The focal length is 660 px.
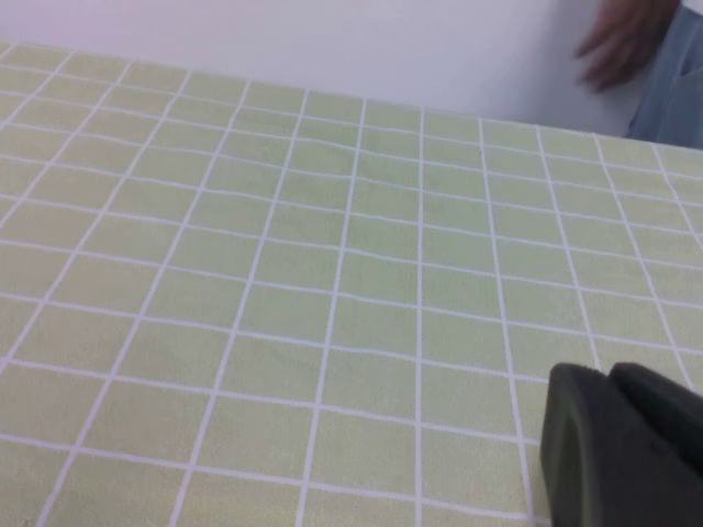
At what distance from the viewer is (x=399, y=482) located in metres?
0.294

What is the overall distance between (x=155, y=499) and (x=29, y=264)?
0.547 feet

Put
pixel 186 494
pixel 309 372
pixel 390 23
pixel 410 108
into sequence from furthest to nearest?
pixel 390 23 > pixel 410 108 > pixel 309 372 > pixel 186 494

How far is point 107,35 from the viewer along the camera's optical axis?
779 millimetres

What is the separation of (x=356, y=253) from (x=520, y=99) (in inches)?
20.99

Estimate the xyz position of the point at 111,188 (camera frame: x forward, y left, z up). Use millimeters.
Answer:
(431, 152, 58)

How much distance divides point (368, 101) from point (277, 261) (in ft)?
0.746

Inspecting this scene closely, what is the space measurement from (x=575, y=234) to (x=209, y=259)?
243 mm

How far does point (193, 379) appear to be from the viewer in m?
0.323

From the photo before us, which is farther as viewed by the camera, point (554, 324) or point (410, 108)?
point (410, 108)

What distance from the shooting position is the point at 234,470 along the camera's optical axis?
11.40 inches

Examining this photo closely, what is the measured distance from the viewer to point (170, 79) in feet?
1.808

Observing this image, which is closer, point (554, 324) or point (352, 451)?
point (352, 451)

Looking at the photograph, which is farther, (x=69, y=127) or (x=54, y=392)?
(x=69, y=127)

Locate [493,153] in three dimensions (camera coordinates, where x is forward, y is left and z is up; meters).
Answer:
(0.524, -0.115, 0.098)

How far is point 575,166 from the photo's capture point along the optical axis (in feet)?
1.713

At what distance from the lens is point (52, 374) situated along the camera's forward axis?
0.316 meters

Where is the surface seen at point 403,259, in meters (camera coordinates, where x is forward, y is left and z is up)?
(0.412, -0.035, 0.012)

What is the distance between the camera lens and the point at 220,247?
1.310 feet

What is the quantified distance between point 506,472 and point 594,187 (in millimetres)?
276

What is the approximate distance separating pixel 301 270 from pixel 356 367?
0.079 metres

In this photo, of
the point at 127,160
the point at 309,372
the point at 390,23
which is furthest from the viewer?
the point at 390,23

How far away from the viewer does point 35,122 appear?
1.570 ft
